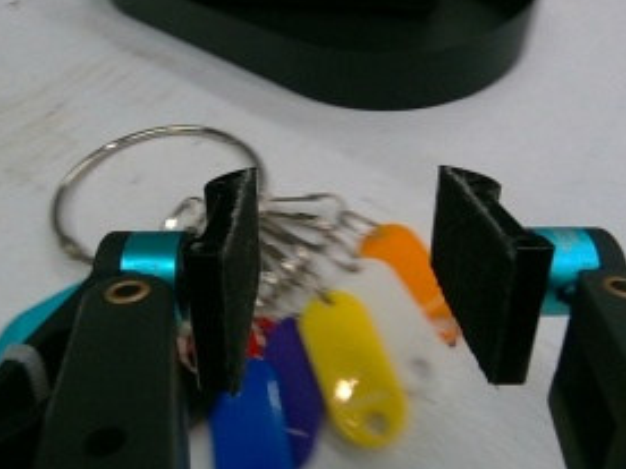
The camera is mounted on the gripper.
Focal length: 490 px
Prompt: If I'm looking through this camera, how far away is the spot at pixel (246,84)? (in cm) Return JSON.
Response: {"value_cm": 25.1}

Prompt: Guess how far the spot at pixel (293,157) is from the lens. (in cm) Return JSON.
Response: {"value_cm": 21.4}

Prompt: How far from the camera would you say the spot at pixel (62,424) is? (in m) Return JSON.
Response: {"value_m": 0.052}

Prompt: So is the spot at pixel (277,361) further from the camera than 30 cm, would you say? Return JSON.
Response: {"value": false}

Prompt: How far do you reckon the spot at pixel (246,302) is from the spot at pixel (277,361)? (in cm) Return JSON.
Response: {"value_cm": 5.7}

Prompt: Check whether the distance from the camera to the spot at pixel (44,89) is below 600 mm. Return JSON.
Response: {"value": true}

